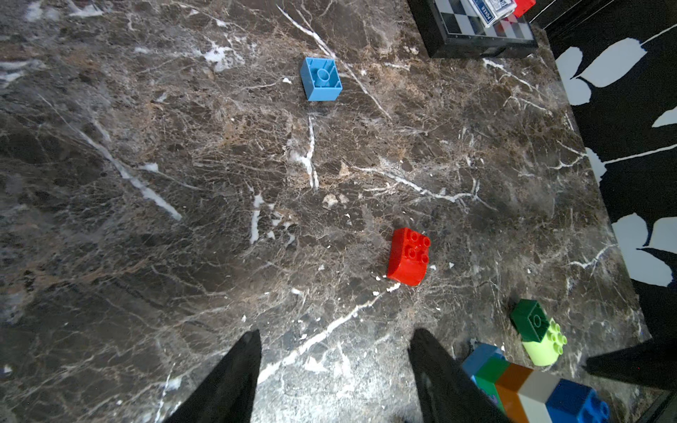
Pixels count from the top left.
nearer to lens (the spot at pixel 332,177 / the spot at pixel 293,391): the spot at pixel 293,391
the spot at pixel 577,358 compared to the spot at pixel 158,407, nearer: the spot at pixel 158,407
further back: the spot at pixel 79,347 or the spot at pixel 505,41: the spot at pixel 505,41
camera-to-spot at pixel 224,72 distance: 21.5 cm
